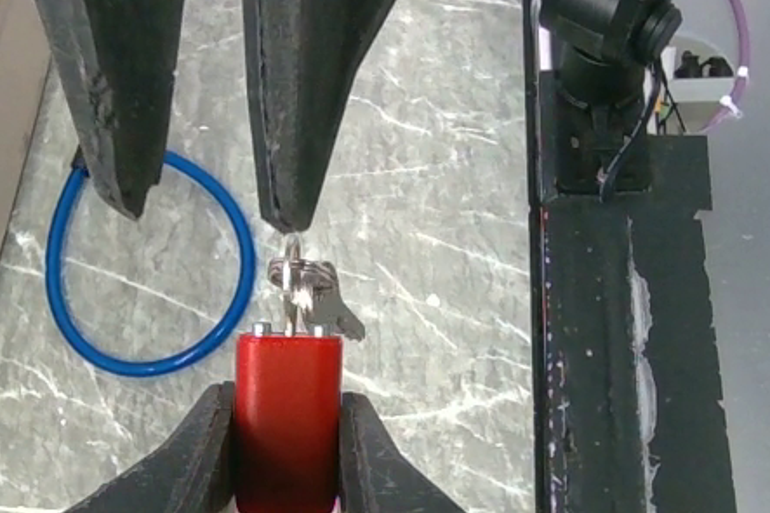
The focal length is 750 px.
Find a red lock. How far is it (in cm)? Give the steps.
Pixel: (285, 400)
Opposite edges: (233, 424), (337, 427)
Apparent size = √((337 - 233)² + (427 - 424)²) = 104 px
Actual size ≈ 1.7 cm
Distance from the camera = focal length · actual size / apparent size = 750 · 1.7 / 104 = 12.3 cm
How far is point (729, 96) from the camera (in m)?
0.58
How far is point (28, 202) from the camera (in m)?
0.67
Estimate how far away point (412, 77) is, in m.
0.65
